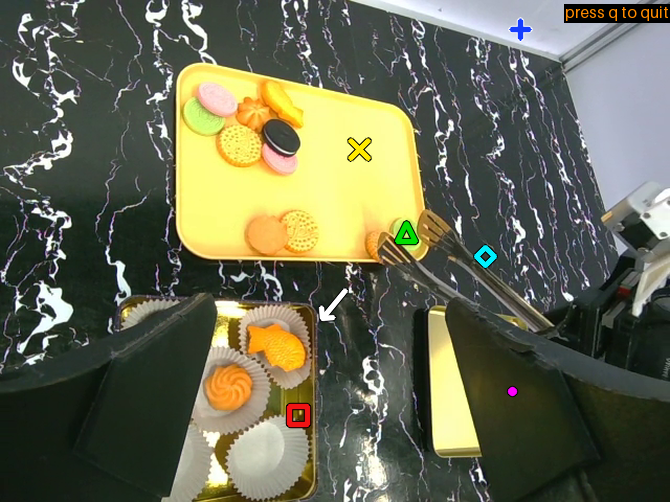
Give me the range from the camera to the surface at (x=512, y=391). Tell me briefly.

The surface at (x=512, y=391) is at a depth of 4 inches.

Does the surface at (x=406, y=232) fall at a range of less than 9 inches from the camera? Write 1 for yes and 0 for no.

0

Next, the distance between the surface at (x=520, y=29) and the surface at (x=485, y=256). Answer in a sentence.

The straight-line distance between the surface at (x=520, y=29) and the surface at (x=485, y=256) is 19 inches.

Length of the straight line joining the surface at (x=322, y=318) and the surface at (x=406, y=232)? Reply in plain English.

Straight-line distance, the surface at (x=322, y=318) to the surface at (x=406, y=232): 6 inches.

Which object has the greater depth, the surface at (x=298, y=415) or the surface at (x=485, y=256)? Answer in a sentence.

Of the surface at (x=298, y=415) and the surface at (x=485, y=256), the one with the larger depth is the surface at (x=485, y=256).

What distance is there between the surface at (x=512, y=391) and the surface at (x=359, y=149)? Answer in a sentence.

The straight-line distance between the surface at (x=512, y=391) and the surface at (x=359, y=149) is 18 inches.

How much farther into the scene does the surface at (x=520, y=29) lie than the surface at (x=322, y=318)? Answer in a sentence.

From the camera, the surface at (x=520, y=29) is more distant than the surface at (x=322, y=318) by 12 inches.

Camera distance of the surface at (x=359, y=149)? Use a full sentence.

The distance from the camera to the surface at (x=359, y=149) comes out to 21 inches.

